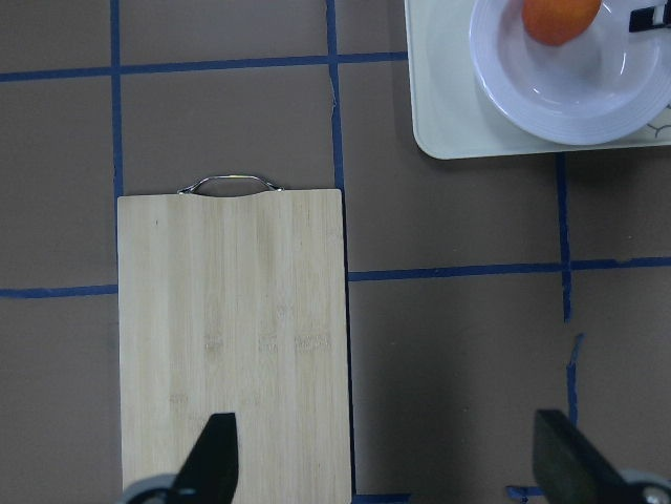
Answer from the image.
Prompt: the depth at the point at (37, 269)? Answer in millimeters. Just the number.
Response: 548

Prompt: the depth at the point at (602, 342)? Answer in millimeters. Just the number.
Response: 521

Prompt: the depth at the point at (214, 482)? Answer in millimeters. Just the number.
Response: 121

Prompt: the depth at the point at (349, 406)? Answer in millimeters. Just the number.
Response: 532

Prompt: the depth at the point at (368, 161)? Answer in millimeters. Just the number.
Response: 540

